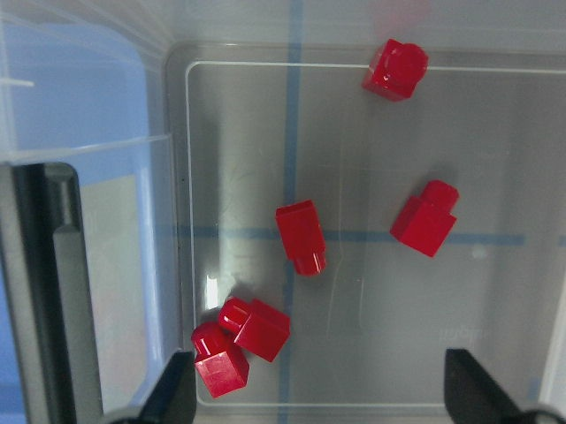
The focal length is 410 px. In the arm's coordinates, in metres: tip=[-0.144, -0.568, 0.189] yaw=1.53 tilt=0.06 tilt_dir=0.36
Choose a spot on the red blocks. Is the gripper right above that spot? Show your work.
Red blocks: pixel (301, 233)
Spot straight below the gripper: (298, 254)
Gap right in the picture ≈ 0.002 m
Gap up in the picture ≈ 0.016 m
Picture right, in the arm's axes = (cos(yaw), sin(yaw)) = (cos(1.53), sin(1.53)) = (0.041, 0.999)
Picture up, in the arm's axes = (-sin(yaw), cos(yaw)) = (-0.999, 0.041)
Move = gap right * picture right + gap up * picture up = 0.002 * (0.041, 0.999) + 0.016 * (-0.999, 0.041) = (-0.016, 0.003) m
Goal = tip + move = (-0.144, -0.568) + (-0.016, 0.003) = (-0.160, -0.565) m
Distance to move = sqrt((-0.016)^2 + 0.003^2) = 0.016 m
Lined up (within 0.02 m)? 0.016 < 0.02, so yes
